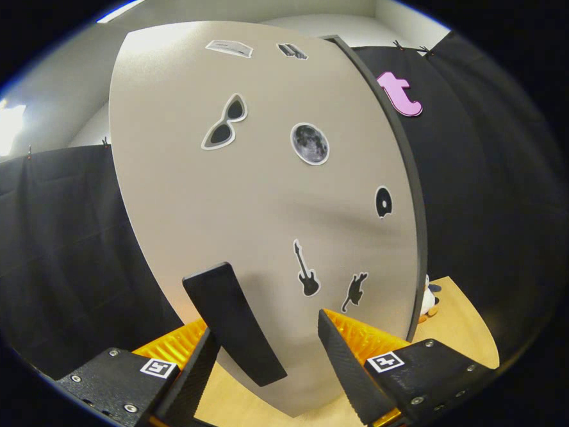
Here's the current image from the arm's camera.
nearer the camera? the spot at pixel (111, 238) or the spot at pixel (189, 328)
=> Looks like the spot at pixel (189, 328).
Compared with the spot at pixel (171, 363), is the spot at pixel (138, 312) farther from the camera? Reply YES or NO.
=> YES.
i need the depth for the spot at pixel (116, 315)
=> Roughly 60.6 cm.
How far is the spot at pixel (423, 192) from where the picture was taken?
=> It's about 70.8 cm away.
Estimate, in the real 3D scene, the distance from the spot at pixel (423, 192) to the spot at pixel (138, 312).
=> About 140.5 cm, straight-line.
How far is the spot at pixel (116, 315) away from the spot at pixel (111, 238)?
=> I get 41.9 cm.
